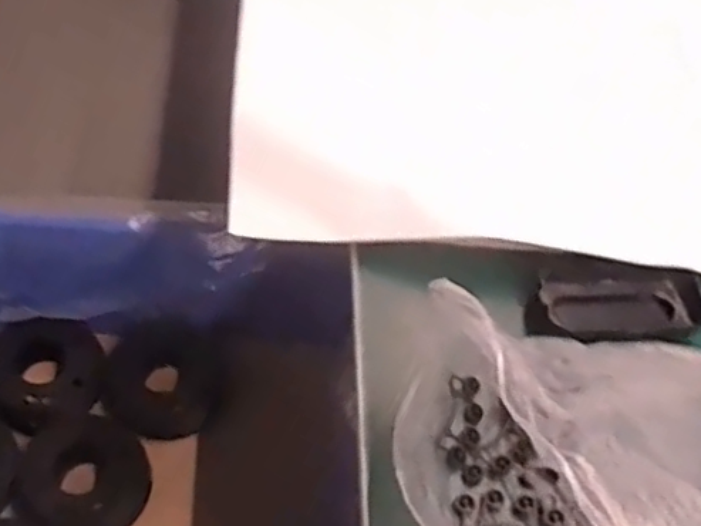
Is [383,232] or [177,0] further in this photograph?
[177,0]

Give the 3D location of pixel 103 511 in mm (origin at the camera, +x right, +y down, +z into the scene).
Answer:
(-251, 251, 795)

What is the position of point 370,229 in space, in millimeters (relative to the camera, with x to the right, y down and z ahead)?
(12, -23, 599)

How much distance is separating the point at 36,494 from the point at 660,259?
611 mm

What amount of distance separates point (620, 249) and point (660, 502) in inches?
11.53

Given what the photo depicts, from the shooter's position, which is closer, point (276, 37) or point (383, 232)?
point (383, 232)

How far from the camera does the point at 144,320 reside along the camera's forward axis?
0.86m

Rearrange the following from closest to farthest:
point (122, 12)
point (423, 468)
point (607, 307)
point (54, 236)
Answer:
point (423, 468)
point (607, 307)
point (54, 236)
point (122, 12)

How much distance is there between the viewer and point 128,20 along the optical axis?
1.81 m

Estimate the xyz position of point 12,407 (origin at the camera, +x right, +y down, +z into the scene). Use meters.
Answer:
(-0.354, 0.150, 0.818)

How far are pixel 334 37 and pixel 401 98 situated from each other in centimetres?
8.5

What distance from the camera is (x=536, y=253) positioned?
0.60 meters

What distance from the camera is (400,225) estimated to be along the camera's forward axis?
0.60 m

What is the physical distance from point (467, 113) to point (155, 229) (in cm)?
30.0

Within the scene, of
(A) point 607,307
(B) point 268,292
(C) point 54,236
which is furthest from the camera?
(B) point 268,292

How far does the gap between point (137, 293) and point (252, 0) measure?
1.015 ft

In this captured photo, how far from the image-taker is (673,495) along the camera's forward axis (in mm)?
343

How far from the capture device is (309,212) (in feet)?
1.94

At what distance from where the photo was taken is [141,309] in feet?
2.76

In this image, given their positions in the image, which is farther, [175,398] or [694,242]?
[175,398]

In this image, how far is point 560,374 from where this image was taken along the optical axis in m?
0.46

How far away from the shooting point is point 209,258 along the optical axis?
0.79m

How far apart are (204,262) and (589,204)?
1.160ft
